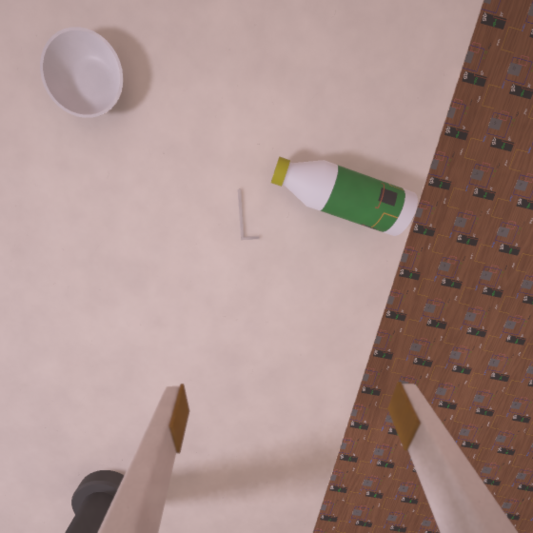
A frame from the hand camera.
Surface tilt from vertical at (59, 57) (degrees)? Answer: 35 degrees.
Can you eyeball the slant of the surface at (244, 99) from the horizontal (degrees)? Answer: 0 degrees.
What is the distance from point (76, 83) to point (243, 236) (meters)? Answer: 0.251 metres.
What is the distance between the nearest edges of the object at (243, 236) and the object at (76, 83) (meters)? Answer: 0.156 metres.
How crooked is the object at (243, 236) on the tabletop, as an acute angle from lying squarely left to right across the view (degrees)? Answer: 87 degrees.
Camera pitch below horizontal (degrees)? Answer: 78 degrees.
